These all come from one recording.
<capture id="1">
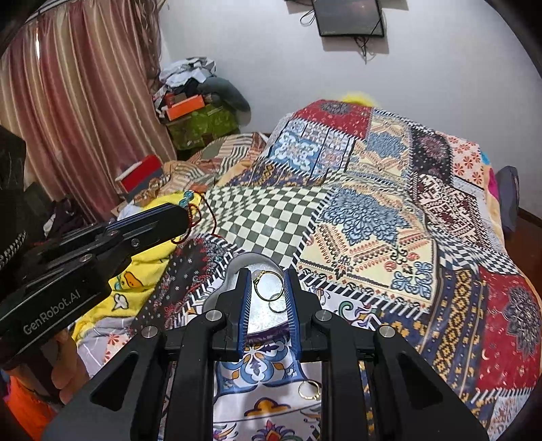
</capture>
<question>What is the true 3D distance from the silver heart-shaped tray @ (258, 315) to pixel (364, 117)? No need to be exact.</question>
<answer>66 cm.</answer>
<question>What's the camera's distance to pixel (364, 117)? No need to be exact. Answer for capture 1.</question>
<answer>56 cm.</answer>
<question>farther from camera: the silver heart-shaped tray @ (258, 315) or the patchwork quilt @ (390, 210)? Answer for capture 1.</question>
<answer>The patchwork quilt.</answer>
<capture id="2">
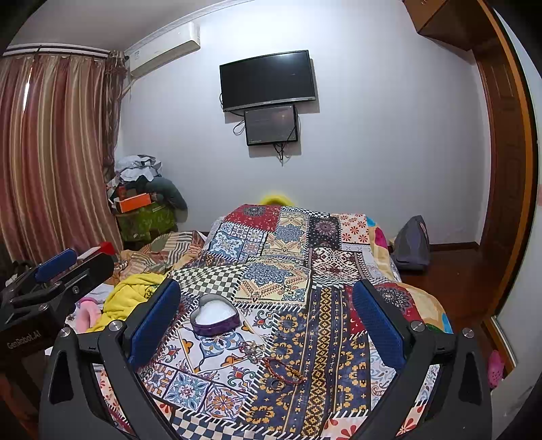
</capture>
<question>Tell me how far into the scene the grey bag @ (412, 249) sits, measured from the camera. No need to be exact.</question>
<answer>125 cm.</answer>
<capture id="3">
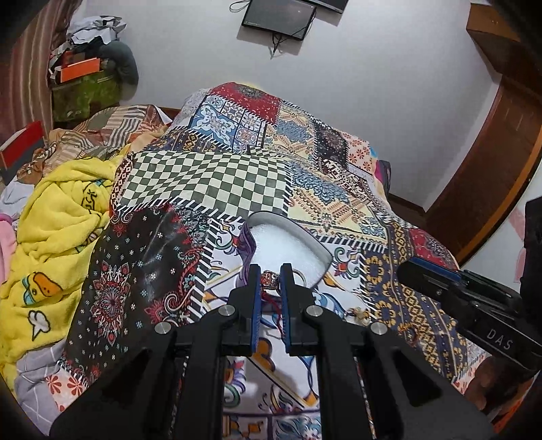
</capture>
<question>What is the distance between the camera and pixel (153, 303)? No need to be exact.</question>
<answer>16 cm.</answer>
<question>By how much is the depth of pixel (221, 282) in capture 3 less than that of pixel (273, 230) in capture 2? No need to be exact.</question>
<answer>74 cm.</answer>
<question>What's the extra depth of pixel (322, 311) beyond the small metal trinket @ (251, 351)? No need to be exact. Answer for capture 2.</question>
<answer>7 cm.</answer>
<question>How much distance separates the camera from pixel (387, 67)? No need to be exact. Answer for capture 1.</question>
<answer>81 cm.</answer>
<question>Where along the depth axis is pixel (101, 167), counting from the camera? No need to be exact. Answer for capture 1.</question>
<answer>125 cm.</answer>
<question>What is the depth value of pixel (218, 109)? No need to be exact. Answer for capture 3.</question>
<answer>52 cm.</answer>
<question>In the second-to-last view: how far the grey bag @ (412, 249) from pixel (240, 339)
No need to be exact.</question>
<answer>144 cm.</answer>
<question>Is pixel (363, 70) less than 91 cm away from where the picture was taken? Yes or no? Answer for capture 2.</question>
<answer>No.</answer>
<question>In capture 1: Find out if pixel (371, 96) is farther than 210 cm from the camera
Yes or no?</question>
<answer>No.</answer>
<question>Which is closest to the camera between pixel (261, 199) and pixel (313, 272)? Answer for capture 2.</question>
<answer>Pixel (313, 272).</answer>
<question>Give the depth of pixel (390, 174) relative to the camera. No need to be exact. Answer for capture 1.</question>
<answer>45 cm.</answer>
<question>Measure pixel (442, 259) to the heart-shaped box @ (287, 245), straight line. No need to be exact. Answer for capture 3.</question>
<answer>33 cm.</answer>
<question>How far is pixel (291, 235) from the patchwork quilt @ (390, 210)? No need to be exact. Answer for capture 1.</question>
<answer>15 cm.</answer>
